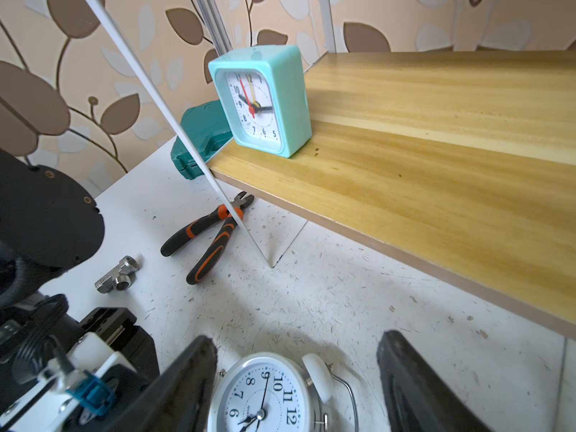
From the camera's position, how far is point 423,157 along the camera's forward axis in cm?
14.5

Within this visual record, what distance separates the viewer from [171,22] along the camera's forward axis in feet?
1.966

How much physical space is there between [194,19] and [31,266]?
720 mm

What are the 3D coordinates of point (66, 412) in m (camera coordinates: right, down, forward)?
(-0.111, 0.092, 0.126)

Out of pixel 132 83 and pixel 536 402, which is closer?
pixel 536 402

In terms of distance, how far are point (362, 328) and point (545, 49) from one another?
0.433 meters

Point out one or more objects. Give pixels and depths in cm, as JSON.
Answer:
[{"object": "metal fitting", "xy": [118, 275], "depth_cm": 36.0}, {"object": "white twin-bell clock", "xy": [263, 397], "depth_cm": 19.6}, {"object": "mint clock", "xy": [260, 100], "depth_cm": 16.5}]

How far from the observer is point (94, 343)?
0.556ft

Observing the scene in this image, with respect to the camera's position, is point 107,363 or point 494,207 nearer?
point 494,207

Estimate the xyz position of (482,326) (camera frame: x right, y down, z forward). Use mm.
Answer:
(178, 94, 219)

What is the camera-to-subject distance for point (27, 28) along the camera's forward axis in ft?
1.455

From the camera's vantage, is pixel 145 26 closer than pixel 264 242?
No

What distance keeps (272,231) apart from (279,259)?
0.045 metres

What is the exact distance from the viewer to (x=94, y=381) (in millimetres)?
134

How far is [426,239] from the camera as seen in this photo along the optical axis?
11.4 centimetres

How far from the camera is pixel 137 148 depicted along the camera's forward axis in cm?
63.7

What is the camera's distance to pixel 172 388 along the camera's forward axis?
0.076m

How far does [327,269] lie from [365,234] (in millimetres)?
175
